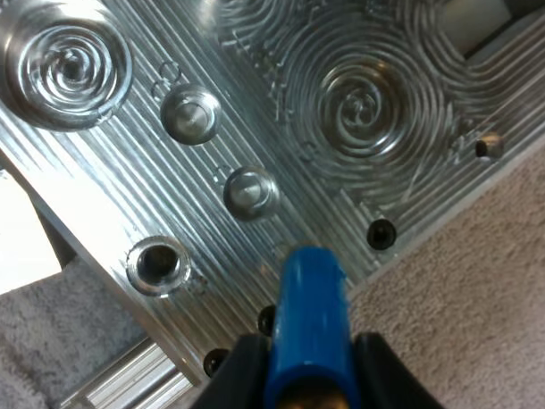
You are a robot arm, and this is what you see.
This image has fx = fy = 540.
Input: Of the blue cylinder located at x=309, y=324 and point x=435, y=211, which lies nearer to the camera?
Output: the blue cylinder located at x=309, y=324
Input: What's the distance from my viewpoint to the fixture located at x=257, y=101?
Output: 171 millimeters
Input: Give the depth of point x=339, y=46 relative to the camera.
Output: 174 millimeters
Input: What's the camera's distance to point x=389, y=198?
Output: 181 millimeters
Input: Tell me how far into the scene point x=45, y=371 sits, measured from the camera.
Output: 222 millimeters
Input: Tell me if point x=211, y=110 is nearer to the camera than 90 millimeters. (Y/N)
Output: N
Input: What's the distance between point x=16, y=16 and the blue cylinder located at x=309, y=324?
Output: 125 millimeters
